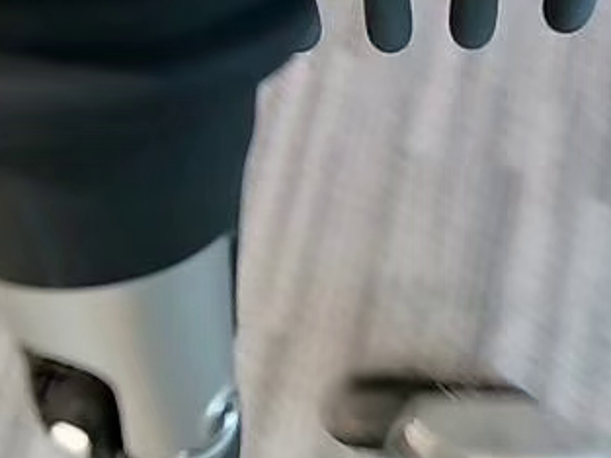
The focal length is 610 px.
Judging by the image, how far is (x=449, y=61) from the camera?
24.70 inches

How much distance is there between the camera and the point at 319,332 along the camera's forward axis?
2.105 ft

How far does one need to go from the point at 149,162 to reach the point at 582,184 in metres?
0.588

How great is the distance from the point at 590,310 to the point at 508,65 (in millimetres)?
253

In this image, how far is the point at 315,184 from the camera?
0.663 m

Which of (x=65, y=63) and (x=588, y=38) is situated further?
(x=588, y=38)

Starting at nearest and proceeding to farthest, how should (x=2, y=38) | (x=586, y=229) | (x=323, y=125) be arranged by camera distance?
(x=2, y=38) < (x=586, y=229) < (x=323, y=125)

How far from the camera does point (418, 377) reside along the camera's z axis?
1.974 ft

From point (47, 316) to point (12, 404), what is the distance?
79.7 cm

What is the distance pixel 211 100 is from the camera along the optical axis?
0.175 ft

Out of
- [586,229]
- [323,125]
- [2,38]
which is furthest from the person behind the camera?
[323,125]

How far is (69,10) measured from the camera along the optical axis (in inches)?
1.71

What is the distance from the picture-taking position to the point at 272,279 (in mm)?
668

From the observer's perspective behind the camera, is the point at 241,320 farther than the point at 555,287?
Yes

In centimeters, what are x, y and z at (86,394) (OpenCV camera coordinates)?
(-2.4, 1.8, 7.4)

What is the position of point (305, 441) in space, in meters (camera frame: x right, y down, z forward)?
(0.003, 0.207, 0.634)

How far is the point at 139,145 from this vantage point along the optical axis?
0.052 metres

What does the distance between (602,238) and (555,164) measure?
82mm

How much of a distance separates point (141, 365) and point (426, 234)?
0.560 meters

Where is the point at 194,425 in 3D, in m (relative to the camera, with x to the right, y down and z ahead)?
(-0.015, 0.026, 0.088)

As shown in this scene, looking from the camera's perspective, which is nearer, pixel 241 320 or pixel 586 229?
pixel 586 229

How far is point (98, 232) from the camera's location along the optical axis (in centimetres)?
5.7
